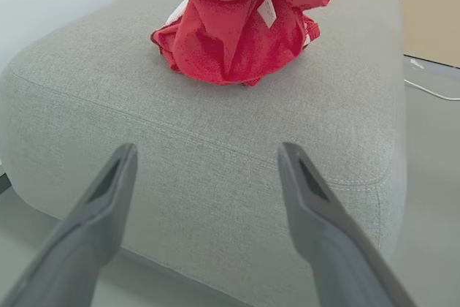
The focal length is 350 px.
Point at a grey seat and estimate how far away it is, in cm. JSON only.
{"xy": [93, 96], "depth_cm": 42.3}
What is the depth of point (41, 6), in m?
0.64
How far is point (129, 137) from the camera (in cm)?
41.0
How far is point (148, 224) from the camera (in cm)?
44.7
